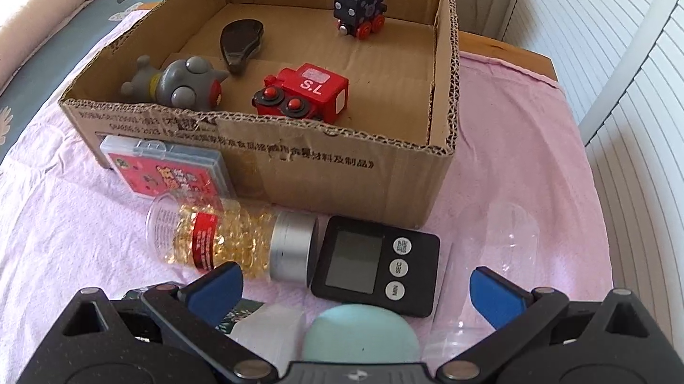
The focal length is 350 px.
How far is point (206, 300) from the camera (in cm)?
9.9
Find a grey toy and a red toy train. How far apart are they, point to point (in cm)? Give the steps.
Grey toy: at (189, 84), depth ≈ 21.6 cm
Red toy train: at (310, 92), depth ≈ 22.1 cm
Difference across the image ≈ 8.6 cm
Depth difference = 22.1 - 21.6 = 0.5 cm
Distance = √(difference across the image² + depth difference²) = √(8.6² + 0.5²) = 8.6 cm
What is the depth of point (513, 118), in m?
0.286
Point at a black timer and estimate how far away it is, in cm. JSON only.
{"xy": [370, 263], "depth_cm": 19.8}
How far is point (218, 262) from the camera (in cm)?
16.6
